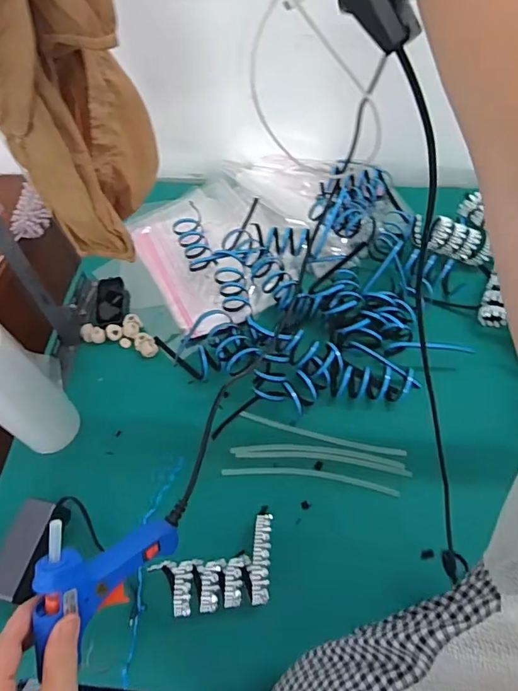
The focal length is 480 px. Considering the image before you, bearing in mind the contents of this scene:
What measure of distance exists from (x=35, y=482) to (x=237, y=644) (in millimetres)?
373

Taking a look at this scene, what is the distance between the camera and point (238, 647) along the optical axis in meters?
0.621

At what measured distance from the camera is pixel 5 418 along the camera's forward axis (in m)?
0.670

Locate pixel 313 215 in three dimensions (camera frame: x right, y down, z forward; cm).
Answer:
(10.7, -25.5, 93.5)

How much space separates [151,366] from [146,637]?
1.343 ft

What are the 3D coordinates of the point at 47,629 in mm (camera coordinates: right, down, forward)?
(-139, 187, 314)

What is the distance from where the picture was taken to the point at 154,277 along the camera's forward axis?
930mm

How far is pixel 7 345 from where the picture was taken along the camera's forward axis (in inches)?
23.68

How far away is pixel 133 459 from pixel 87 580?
425mm

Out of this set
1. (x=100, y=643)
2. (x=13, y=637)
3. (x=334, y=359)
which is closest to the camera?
(x=13, y=637)

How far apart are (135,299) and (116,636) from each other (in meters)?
0.562

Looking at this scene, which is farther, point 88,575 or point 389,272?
point 389,272

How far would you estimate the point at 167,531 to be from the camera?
0.381 m

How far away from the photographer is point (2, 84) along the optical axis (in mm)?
422

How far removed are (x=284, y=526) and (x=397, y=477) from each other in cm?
18.0

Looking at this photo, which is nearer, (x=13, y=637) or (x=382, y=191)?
(x=13, y=637)

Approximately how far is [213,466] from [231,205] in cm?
55.6

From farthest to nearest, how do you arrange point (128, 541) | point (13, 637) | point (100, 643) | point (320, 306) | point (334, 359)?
point (320, 306) > point (334, 359) > point (100, 643) > point (128, 541) > point (13, 637)

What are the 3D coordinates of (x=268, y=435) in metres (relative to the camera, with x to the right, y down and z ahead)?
(0.015, 0.143, 0.757)

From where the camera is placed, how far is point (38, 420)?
0.715 m

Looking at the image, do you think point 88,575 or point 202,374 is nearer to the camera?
point 88,575

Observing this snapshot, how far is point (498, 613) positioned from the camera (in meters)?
0.198

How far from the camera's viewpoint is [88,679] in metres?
0.595
